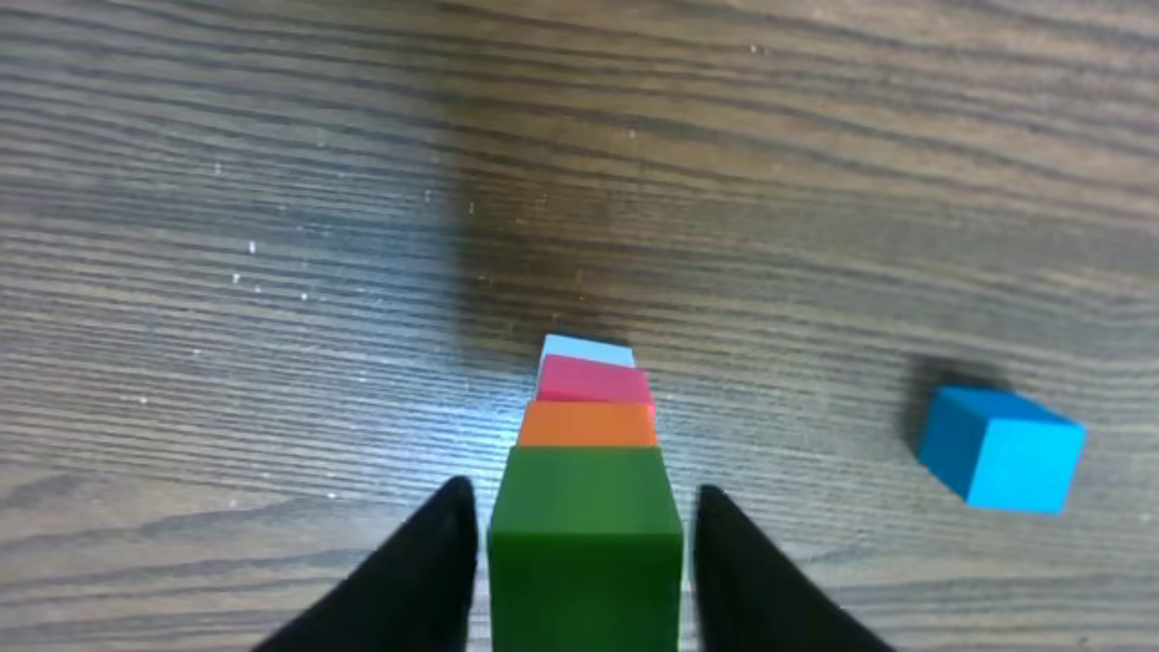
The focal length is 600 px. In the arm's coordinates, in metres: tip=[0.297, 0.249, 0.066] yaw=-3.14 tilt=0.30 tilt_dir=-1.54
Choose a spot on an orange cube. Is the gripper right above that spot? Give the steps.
Orange cube: at (587, 422)
Going straight down, the gripper lands at: (578, 514)
Gap right in the image ≈ 0.001 m
Gap up in the image ≈ 0.011 m
Image right, in the arm's axes = (cos(yaw), sin(yaw)) = (cos(-3.14), sin(-3.14)) = (-1.000, -0.002)
Image up, in the arm's axes = (-sin(yaw), cos(yaw)) = (0.002, -1.000)
Move = gap right × image right + gap up × image up = 0.001 × (-1.000, -0.002) + 0.011 × (0.002, -1.000) = (-0.001, -0.011) m
New position = tip + move = (0.297, 0.249) + (-0.001, -0.011) = (0.296, 0.238) m
Length of the move = √((-0.001)² + (-0.011)²) = 0.011 m
Lined up (within 0.02 m)? 0.011 < 0.02, so yes
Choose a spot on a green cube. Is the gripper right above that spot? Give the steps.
Green cube: at (584, 517)
Going straight down, the gripper lands at: (578, 514)
Gap right in the image ≈ 0.001 m
Gap up in the image ≈ 0.008 m
Image right, in the arm's axes = (cos(yaw), sin(yaw)) = (cos(-3.14), sin(-3.14)) = (-1.000, -0.002)
Image up, in the arm's axes = (-sin(yaw), cos(yaw)) = (0.002, -1.000)
Move = gap right × image right + gap up × image up = 0.001 × (-1.000, -0.002) + 0.008 × (0.002, -1.000) = (-0.001, -0.008) m
New position = tip + move = (0.297, 0.249) + (-0.001, -0.008) = (0.296, 0.241) m
Length of the move = √((-0.001)² + (-0.008)²) = 0.008 m
Lined up (within 0.02 m)? 0.008 < 0.02, so yes
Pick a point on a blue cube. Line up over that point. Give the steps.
Blue cube: at (996, 446)
Going straight down, the gripper lands at: (578, 514)
Gap right in the image ≈ 0.110 m
Gap up in the image ≈ -0.008 m (measured parallel to the ground, though from here the point appears above the landing spot)
Image right, in the arm's axes = (cos(yaw), sin(yaw)) = (cos(-3.14), sin(-3.14)) = (-1.000, -0.002)
Image up, in the arm's axes = (-sin(yaw), cos(yaw)) = (0.002, -1.000)
Move = gap right × image right + gap up × image up = 0.110 × (-1.000, -0.002) + (-0.008) × (0.002, -1.000) = (-0.110, 0.008) m
New position = tip + move = (0.297, 0.249) + (-0.110, 0.008) = (0.187, 0.257) m
Length of the move = √((-0.110)² + 0.008²) = 0.110 m
Already lined up (within 0.02 m)? 0.110 ≥ 0.02, so no
